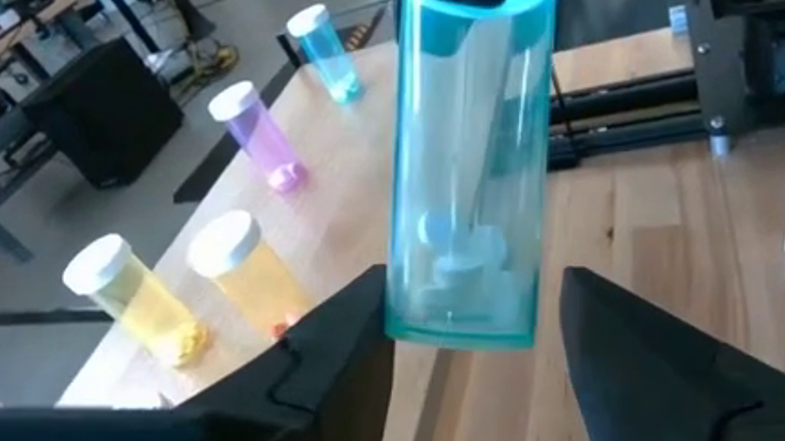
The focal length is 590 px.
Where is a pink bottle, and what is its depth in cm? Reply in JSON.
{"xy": [235, 106], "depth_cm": 31.1}
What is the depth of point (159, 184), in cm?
294.2
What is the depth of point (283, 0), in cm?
438.9
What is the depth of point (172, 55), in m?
3.887
